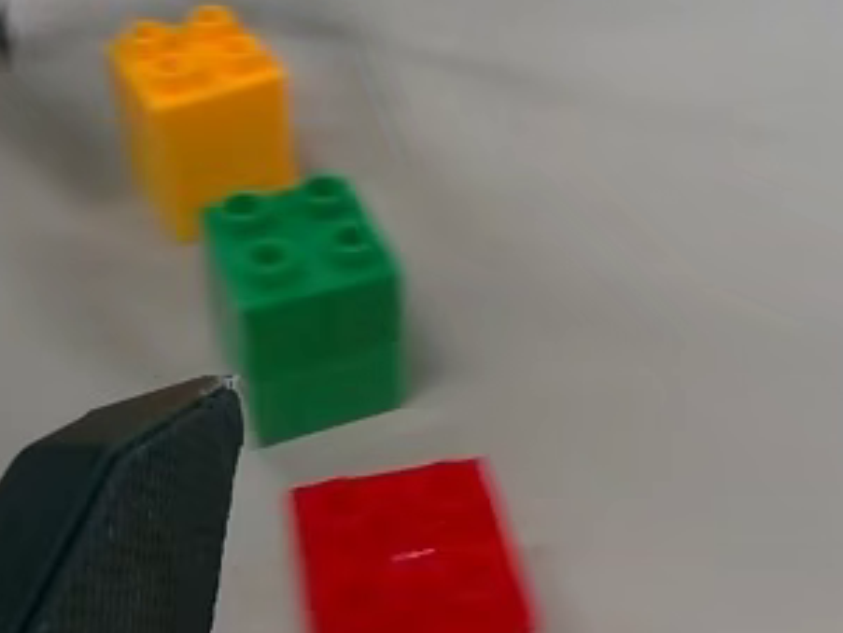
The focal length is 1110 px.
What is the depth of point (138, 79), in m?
0.231
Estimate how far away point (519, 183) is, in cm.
28.0
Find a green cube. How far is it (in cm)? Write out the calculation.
Position in the image: (306, 301)
Opposite edges: (282, 191), (341, 424)
Apparent size = √((341 − 282)² + (424 − 191)²) = 240 px
Real size ≈ 4.6 cm
Depth = focal length × real size / apparent size = 1110 × 4.6 / 240 = 21.3 cm
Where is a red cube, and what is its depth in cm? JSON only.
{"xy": [415, 617], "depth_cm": 14.8}
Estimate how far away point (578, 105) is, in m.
0.309
